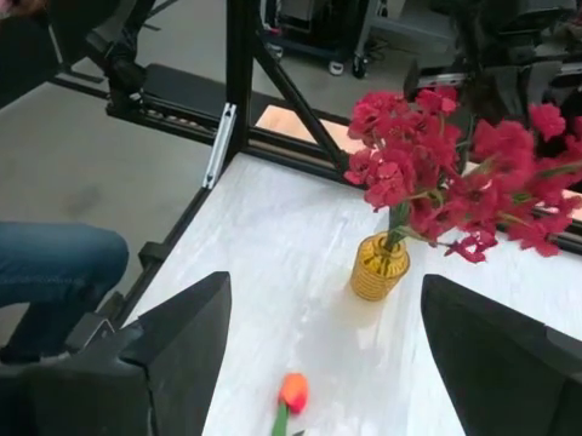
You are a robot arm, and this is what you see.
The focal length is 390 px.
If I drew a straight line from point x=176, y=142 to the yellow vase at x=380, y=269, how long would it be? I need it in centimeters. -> 177.7 cm
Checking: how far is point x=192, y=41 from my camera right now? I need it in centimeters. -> 282.4 cm
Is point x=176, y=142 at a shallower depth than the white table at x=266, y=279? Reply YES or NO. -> NO
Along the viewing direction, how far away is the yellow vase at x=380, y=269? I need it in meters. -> 0.521 m
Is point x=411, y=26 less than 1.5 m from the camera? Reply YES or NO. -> NO
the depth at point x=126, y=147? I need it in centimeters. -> 199.9 cm
